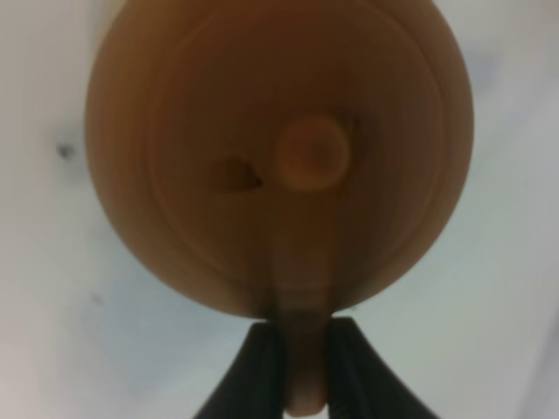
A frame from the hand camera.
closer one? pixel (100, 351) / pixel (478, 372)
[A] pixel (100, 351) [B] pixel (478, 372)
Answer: A
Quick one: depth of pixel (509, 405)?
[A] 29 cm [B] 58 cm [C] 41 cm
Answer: C
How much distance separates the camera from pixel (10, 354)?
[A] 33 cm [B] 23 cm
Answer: B
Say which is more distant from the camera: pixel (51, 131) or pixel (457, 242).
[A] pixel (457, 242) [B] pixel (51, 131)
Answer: A
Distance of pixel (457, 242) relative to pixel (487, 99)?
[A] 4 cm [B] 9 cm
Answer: B
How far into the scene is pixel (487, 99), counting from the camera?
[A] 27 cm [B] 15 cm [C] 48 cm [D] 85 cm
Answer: A
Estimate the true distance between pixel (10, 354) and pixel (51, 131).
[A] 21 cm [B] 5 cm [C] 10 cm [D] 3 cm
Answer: C
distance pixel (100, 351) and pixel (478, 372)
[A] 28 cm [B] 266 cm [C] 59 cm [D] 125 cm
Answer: A
